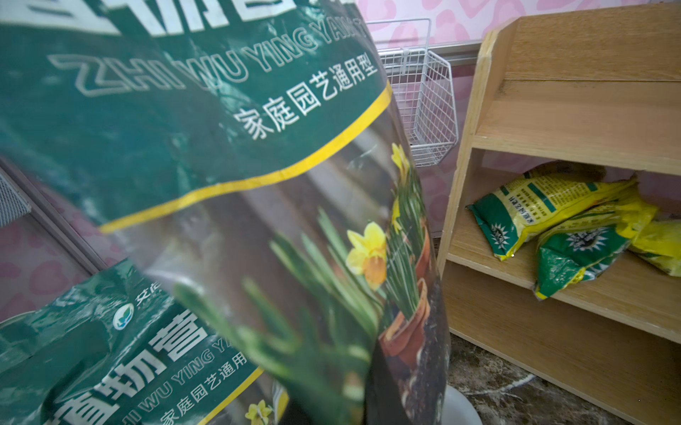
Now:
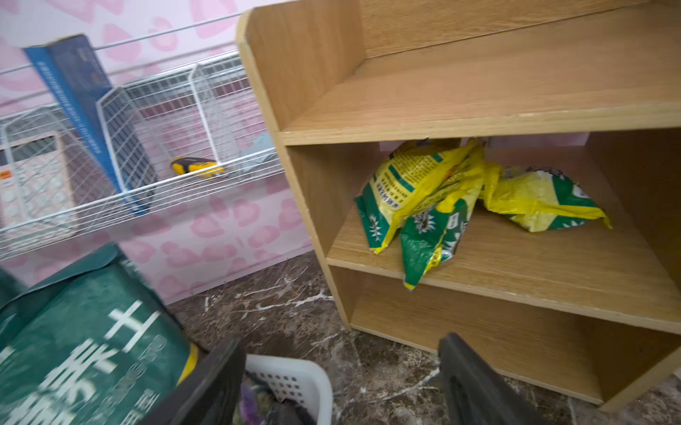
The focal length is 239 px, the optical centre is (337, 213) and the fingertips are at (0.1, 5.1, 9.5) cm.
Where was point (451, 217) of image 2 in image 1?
[625, 243]
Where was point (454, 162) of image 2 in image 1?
[606, 194]
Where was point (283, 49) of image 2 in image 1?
[496, 66]
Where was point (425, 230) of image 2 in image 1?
[584, 249]
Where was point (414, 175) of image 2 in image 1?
[561, 198]
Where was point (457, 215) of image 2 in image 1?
[626, 242]
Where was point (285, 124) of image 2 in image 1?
[477, 128]
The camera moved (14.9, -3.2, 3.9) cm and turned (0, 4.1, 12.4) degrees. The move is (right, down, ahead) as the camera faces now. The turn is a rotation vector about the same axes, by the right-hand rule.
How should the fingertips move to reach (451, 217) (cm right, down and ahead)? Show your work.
In image 1: (625, 243)
Lens distortion: small
Without the rotation = (625, 243) rotated by (0, -4.1, -12.4) degrees = (586, 185)
Disparity in x = 586 - 451 = 135 px
Pixels from centre = 586 - 337 = 249 px
Depth = (focal length * move right - pixels from centre * move ahead) / disparity = (239 * 14.9 - 249 * 3.9) / 135 = (3561.1 - 971.1) / 135 = 2590 / 135 = 19.2 cm
Right of the camera = (x - centre x) * depth / focal length = (451 - 337) * 19.2 / 239 = 9.2 cm
Down from the camera = (y - centre y) * depth / focal length = (217 - 213) * 19.2 / 239 = 0.3 cm
Offset = (right, down, depth) - fingertips = (9.2, 0.3, 19.2) - (0.1, 5.1, 9.5) = (9.1, -4.8, 9.7) cm
Between the fingers? no
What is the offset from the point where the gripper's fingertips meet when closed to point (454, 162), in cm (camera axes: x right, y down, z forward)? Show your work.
In image 1: (606, 194)
Lens distortion: small
Without the rotation = (606, 194) rotated by (0, -4.1, -12.4) degrees = (561, 144)
Disparity in x = 561 - 454 = 107 px
Pixels from centre = 561 - 337 = 224 px
Depth = (focal length * move right - pixels from centre * move ahead) / disparity = (239 * 14.9 - 224 * 3.9) / 107 = (3561.1 - 873.6) / 107 = 2687.5 / 107 = 25.1 cm
Right of the camera ≈ 12.3 cm
Down from the camera ≈ -5.0 cm
Offset = (right, down, depth) - fingertips = (12.3, -5.0, 25.1) - (0.1, 5.1, 9.5) = (12.2, -10.1, 15.6) cm
Between the fingers? no
